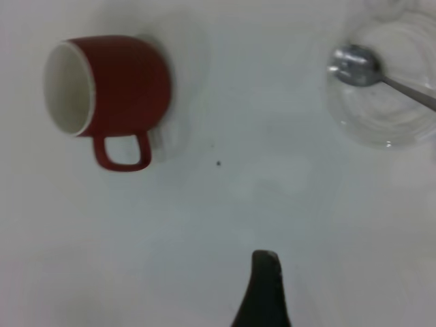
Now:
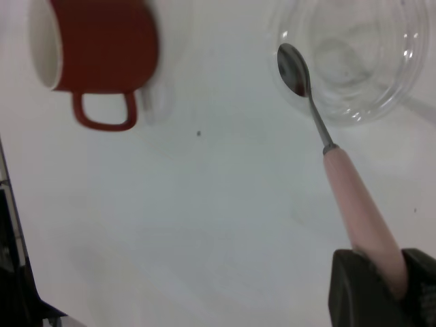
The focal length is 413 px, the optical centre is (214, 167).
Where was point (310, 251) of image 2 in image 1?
[348, 254]
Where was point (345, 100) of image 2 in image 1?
[373, 117]
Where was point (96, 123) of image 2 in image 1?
[117, 165]
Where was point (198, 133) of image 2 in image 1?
[218, 163]
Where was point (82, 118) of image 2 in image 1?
[104, 162]
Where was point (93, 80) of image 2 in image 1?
[117, 123]
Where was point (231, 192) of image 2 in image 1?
[260, 213]
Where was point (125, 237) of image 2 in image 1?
[130, 278]
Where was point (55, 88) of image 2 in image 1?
[79, 134]
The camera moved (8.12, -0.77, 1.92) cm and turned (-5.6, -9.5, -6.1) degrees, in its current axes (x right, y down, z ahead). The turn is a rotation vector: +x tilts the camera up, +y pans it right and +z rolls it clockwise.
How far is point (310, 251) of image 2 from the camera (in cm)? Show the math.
Match in image 1: (348, 254)
Lens distortion: small
Without the rotation = (348, 254) rotated by (5.6, 9.5, 6.1) degrees = (417, 235)
Parallax in x = 417 - 310 = 107 px
Pixels from centre = 417 - 214 = 203 px
Depth = (focal length * move right - pixels from centre * move ahead) / parallax = (413 * 8.12 - 203 * 1.92) / 107 = (3353.56 - 389.76) / 107 = 2963.8 / 107 = 27.7 cm
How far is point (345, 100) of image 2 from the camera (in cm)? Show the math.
Match in image 1: (373, 117)
Lens distortion: small
Without the rotation = (373, 117) rotated by (5.6, 9.5, 6.1) degrees = (468, 92)
Parallax in x = 468 - 345 = 123 px
Pixels from centre = 468 - 214 = 254 px
Depth = (focal length * move right - pixels from centre * move ahead) / parallax = (413 * 8.12 - 254 * 1.92) / 123 = (3353.56 - 487.68) / 123 = 2865.88 / 123 = 23.3 cm
